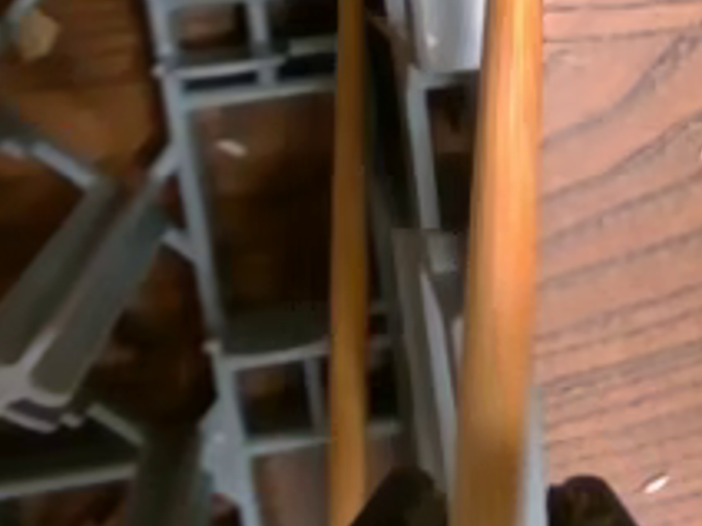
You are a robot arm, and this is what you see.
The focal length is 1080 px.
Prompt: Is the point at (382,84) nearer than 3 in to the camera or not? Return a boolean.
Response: False

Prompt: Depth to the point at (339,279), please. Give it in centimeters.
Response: 19 cm

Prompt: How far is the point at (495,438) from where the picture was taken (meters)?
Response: 0.09 m

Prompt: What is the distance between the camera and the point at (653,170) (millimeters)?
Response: 229 mm

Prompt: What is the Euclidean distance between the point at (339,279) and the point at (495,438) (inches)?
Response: 4 in

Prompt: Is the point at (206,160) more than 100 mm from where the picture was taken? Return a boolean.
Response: True

